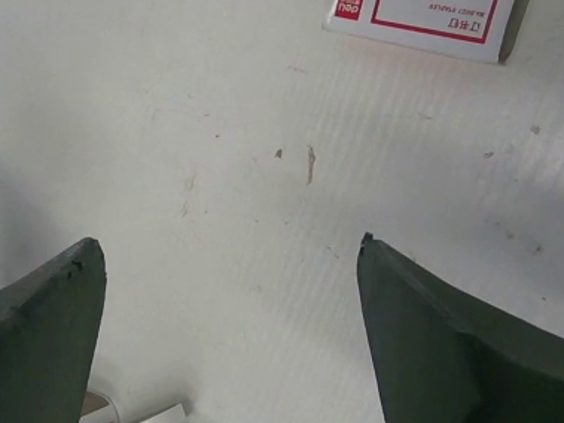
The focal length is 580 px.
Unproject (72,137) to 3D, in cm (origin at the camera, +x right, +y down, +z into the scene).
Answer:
(-12.2, -4.3, 32.7)

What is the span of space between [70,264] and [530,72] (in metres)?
0.16

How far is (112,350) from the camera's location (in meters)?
0.32

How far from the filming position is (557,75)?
0.630 feet

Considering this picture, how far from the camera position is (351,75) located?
0.756ft

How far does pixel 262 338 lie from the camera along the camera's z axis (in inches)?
10.31

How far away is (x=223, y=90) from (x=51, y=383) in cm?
18.4

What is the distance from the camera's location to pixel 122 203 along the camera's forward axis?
1.007ft

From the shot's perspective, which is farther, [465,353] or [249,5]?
[249,5]

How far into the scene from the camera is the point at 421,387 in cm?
10.4

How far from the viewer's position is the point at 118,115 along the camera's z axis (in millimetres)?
305

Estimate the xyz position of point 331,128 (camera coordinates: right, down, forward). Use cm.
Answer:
(2.0, -3.4, 23.7)

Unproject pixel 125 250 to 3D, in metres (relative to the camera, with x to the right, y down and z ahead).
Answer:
(-0.084, 0.021, 0.307)

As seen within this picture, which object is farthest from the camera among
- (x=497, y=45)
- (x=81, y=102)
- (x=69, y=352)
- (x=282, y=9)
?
(x=81, y=102)

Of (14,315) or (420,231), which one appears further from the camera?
(420,231)

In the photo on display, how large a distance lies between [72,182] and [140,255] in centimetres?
6.8

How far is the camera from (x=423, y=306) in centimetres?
10.2

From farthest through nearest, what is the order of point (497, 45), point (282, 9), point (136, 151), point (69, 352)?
point (136, 151) → point (282, 9) → point (497, 45) → point (69, 352)

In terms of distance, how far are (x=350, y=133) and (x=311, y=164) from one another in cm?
2.2

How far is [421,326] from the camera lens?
0.339 feet

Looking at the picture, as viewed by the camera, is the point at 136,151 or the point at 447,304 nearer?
the point at 447,304

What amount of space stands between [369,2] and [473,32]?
4.0 cm
